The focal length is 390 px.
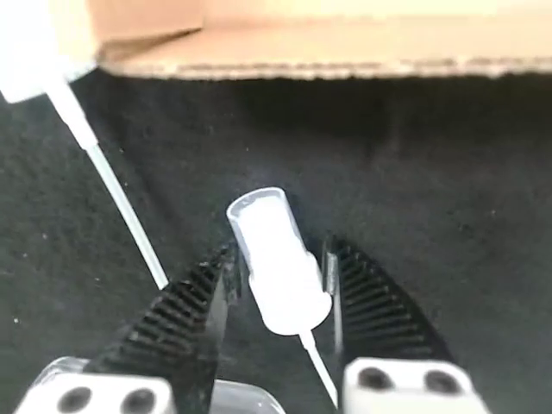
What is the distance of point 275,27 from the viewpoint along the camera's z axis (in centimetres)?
10.0

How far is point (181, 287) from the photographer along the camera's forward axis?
0.107m

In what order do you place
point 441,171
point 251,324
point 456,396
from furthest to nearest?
point 251,324, point 441,171, point 456,396

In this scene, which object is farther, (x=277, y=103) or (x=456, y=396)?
(x=277, y=103)

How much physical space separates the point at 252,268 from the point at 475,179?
0.241ft

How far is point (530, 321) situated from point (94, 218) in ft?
0.528

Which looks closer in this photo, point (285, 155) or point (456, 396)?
point (456, 396)

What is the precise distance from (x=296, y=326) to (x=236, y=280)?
0.024 m

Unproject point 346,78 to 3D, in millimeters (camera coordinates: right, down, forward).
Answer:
(21, -35, 110)

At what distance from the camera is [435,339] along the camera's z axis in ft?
0.285

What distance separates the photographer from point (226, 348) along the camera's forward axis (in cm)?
15.9

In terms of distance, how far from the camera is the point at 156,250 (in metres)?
0.140

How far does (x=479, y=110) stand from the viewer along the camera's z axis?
112mm

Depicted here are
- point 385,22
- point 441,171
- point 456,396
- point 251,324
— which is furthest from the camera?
point 251,324

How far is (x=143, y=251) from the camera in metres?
0.123

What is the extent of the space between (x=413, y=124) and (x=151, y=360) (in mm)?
93

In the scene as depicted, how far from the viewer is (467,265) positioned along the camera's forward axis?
13.4 centimetres

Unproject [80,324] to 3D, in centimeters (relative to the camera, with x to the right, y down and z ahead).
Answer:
(-7.7, 4.9, 15.8)

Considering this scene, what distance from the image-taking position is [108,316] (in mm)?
156

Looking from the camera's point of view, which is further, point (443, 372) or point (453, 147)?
point (453, 147)

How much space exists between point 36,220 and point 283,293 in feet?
0.299

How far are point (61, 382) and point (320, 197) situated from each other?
0.084 m

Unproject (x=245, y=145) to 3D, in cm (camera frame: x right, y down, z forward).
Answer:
(-0.8, -1.8, 12.1)
